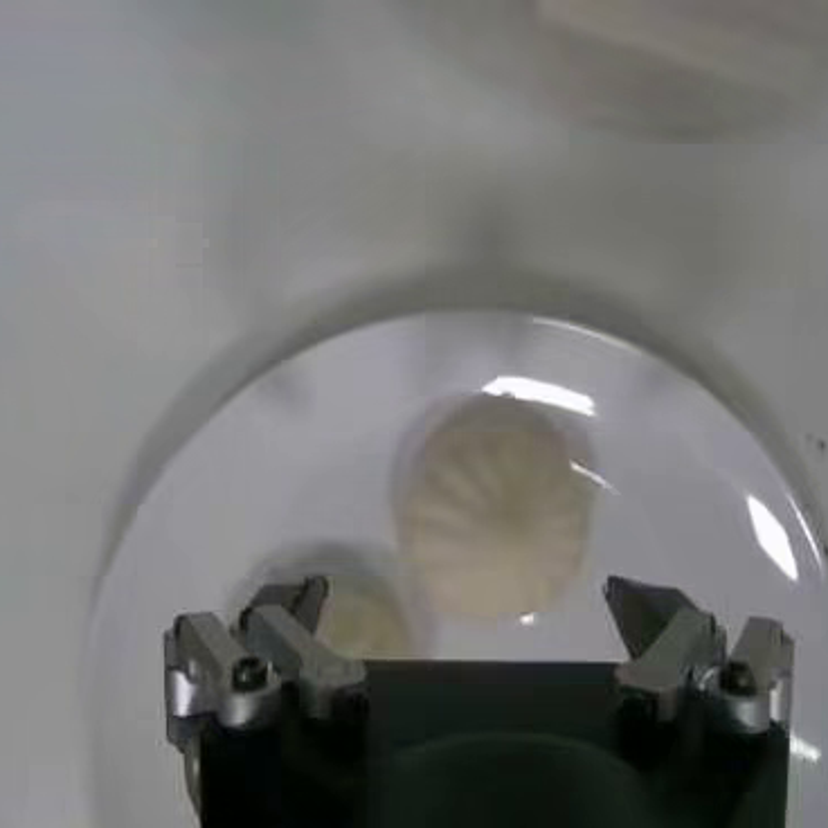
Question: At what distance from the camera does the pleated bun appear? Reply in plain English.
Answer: Approximately 0.31 m.

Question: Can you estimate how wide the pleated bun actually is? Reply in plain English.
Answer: 0.08 m or so.

